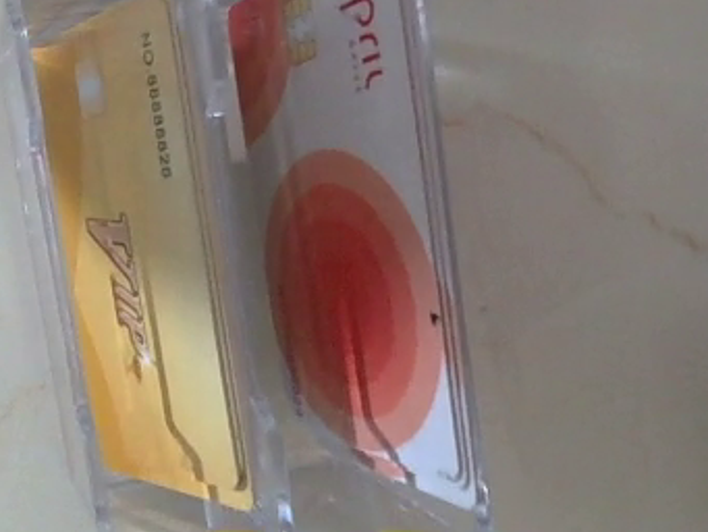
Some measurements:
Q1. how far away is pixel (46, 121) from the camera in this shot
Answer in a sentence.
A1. It's roughly 16.5 centimetres from the lens.

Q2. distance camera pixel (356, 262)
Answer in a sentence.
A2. Its depth is about 14.0 centimetres.

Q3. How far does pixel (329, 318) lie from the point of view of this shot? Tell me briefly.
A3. 14.8 centimetres or so.

